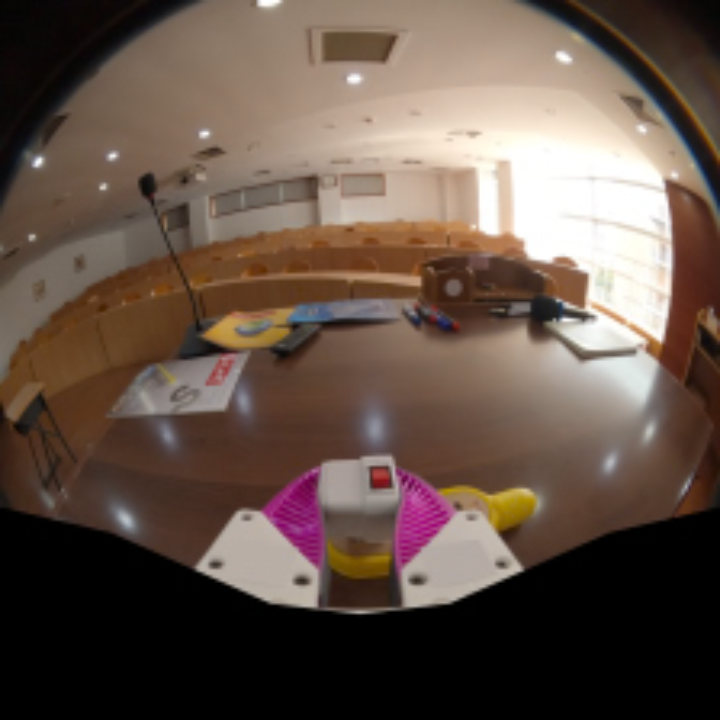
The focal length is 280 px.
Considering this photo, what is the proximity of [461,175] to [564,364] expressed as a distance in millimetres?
7655

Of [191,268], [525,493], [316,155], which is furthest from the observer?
[316,155]

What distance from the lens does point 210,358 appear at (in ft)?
1.805

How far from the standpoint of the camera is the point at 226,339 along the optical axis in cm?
60.3

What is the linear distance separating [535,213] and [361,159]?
3824 mm

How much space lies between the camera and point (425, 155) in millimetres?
4425

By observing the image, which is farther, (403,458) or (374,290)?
(374,290)

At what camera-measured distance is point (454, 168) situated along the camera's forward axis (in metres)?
5.519

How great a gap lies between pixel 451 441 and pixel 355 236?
14.464 ft

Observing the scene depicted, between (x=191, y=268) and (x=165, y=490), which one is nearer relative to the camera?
(x=165, y=490)

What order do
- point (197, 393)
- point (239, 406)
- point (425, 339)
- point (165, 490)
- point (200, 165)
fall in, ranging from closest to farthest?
point (165, 490), point (239, 406), point (197, 393), point (425, 339), point (200, 165)

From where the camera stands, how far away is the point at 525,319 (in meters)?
0.656

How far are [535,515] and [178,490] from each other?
376 mm

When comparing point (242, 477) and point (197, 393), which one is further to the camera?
point (197, 393)

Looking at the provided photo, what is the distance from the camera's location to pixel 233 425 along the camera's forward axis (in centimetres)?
35.3

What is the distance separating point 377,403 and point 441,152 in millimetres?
5626

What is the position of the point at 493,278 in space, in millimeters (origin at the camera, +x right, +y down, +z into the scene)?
(431, -262, 815)

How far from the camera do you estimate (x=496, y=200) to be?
5.524 m

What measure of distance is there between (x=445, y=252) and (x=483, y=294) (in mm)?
2380

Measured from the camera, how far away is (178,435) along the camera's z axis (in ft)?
1.079

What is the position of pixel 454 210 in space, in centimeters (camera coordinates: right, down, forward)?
(258.3, -405.5, 662.6)

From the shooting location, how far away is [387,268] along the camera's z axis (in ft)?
10.281

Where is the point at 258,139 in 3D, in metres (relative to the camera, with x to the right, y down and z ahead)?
(-1.285, -2.767, 2.540)
